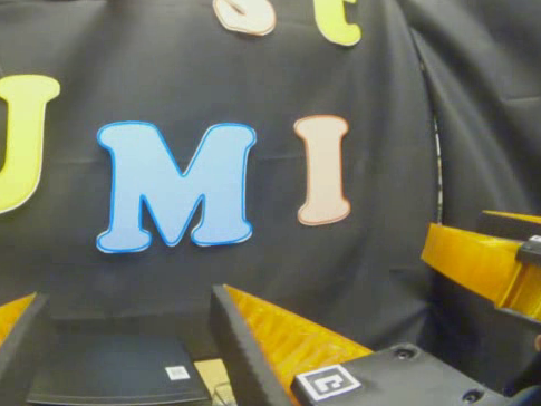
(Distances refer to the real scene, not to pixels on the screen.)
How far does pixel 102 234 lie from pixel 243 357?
682mm

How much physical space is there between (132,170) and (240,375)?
673mm

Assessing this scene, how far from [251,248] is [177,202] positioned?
23.6cm

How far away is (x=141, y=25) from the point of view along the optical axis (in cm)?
67.4

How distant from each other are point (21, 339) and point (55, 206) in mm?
649

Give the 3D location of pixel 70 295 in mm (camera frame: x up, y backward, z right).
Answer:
(-253, -685, -415)

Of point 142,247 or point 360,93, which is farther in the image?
point 360,93

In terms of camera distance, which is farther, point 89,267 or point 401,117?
point 401,117

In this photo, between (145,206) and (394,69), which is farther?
(394,69)

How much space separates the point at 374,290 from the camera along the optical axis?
46.12 inches

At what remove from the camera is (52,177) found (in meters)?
0.62

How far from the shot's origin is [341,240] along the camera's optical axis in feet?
3.41

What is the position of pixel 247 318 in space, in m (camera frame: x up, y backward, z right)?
(-0.051, -0.135, -0.005)

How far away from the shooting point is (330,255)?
1.03 meters

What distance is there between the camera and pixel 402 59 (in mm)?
1058

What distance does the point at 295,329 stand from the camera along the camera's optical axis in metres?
0.13

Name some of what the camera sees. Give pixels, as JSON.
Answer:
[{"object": "electric oven", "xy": [113, 394]}]

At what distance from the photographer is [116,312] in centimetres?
74.6
